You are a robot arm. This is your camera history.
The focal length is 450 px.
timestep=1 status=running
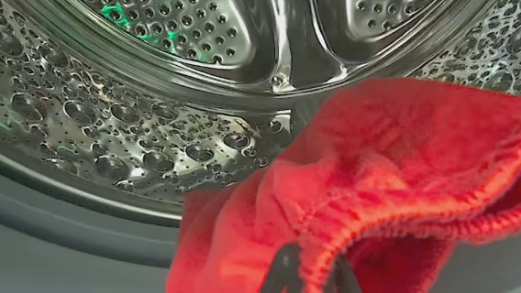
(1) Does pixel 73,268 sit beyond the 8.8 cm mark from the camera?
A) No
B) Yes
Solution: B
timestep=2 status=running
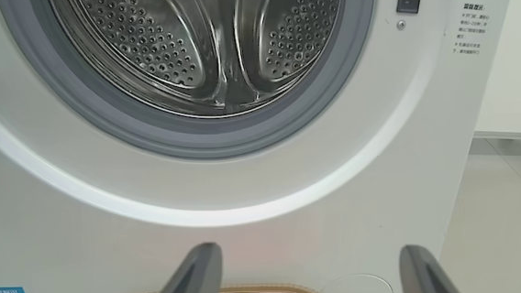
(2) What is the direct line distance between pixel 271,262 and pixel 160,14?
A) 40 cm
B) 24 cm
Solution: A
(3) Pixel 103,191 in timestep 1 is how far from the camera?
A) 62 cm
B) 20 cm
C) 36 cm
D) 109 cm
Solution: B
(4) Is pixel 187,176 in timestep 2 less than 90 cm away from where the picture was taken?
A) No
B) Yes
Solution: B
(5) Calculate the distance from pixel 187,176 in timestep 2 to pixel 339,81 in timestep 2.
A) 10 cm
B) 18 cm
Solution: B
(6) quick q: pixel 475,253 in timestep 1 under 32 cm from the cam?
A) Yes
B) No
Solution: A
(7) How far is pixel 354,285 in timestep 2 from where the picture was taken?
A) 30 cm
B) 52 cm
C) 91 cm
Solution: B
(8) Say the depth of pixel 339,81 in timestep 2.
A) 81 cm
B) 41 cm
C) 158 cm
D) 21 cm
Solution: B
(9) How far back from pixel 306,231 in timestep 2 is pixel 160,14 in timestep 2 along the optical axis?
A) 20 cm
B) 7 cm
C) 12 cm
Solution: A
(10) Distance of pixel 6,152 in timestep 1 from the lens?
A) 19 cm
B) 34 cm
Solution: A
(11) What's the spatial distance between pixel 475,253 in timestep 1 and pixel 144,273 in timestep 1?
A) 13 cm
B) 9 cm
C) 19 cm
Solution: A
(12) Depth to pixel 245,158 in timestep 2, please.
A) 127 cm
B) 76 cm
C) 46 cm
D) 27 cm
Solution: C
